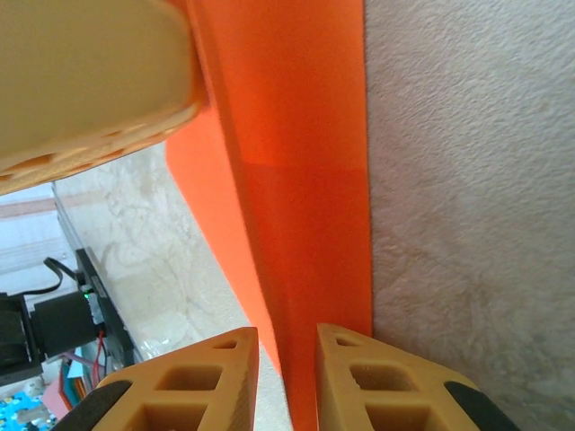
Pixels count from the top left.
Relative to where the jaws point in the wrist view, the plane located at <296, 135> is 0.05 metres up.
